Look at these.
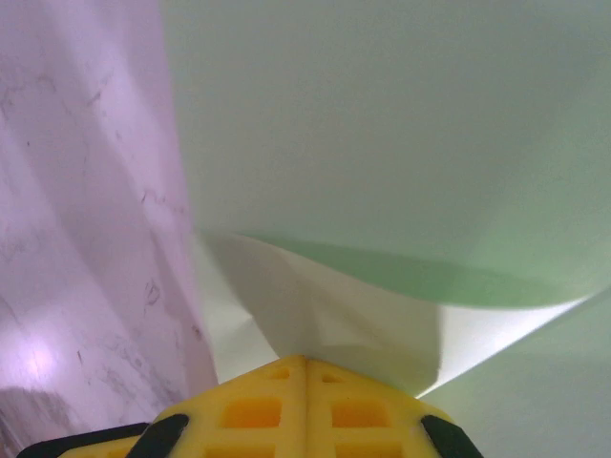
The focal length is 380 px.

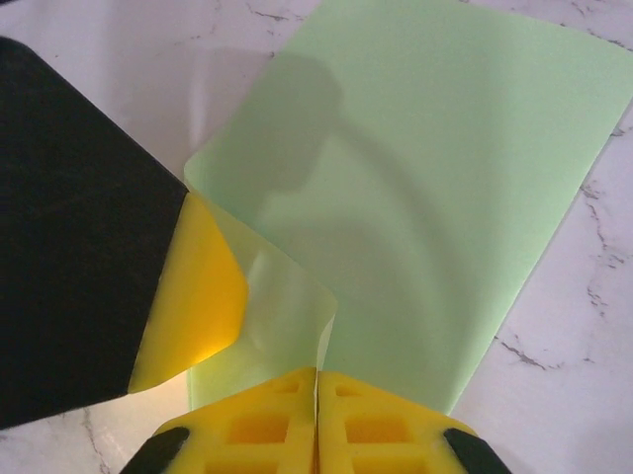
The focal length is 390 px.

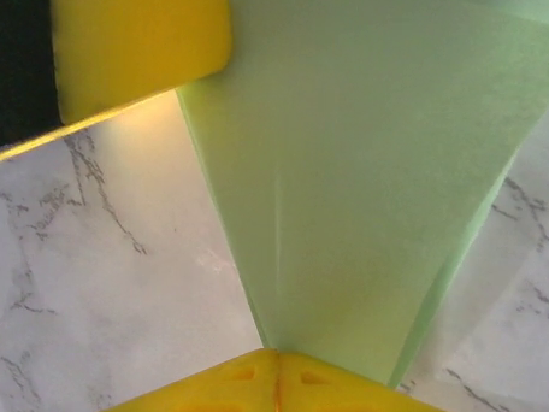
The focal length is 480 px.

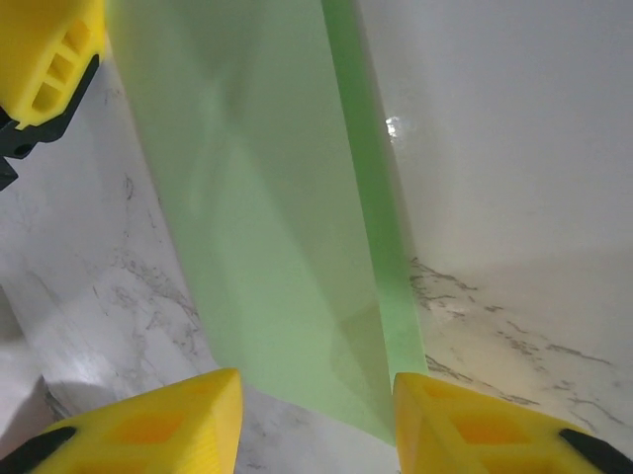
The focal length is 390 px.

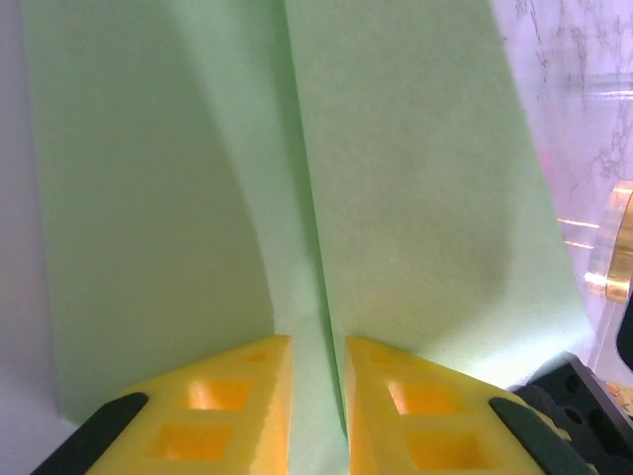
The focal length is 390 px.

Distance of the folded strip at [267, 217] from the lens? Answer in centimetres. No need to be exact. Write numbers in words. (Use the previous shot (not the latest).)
eleven centimetres
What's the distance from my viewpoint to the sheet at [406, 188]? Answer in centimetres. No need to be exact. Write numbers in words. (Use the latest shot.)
ten centimetres
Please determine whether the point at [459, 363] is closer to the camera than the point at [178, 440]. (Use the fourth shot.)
no
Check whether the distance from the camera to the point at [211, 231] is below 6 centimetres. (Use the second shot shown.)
no
